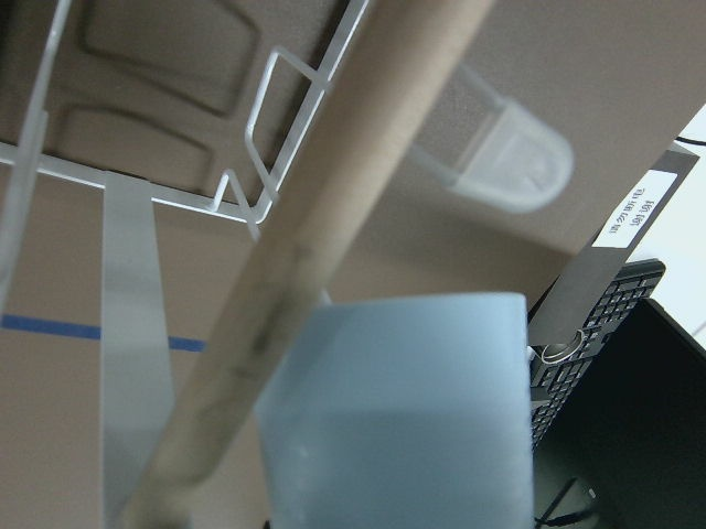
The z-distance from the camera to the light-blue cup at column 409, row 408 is 9.9 centimetres.
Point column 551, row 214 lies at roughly 35.9 centimetres from the camera.
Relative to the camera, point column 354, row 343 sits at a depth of 9.9 centimetres.
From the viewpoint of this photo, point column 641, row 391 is 41.5 centimetres away.
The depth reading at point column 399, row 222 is 31.4 centimetres.
